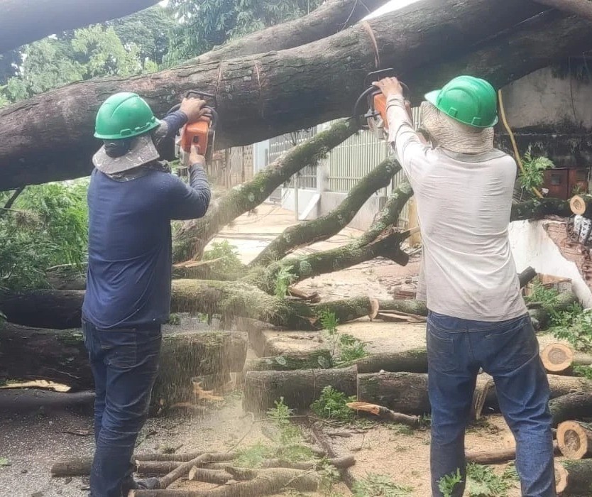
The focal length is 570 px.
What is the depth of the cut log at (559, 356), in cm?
456.6
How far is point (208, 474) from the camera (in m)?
3.17
